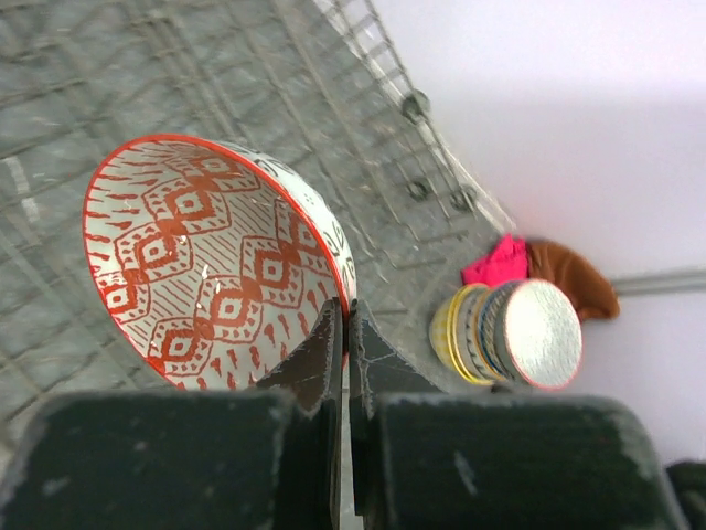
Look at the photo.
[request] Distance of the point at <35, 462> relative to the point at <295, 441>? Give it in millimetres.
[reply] 20 millimetres
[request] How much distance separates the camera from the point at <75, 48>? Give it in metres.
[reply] 0.327 metres
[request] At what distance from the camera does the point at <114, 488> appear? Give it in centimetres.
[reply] 3.0 centimetres
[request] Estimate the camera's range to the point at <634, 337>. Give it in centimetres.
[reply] 72.7 centimetres
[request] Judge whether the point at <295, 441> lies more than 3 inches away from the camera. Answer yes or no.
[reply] No
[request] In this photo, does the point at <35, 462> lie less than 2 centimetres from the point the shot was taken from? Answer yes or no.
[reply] No
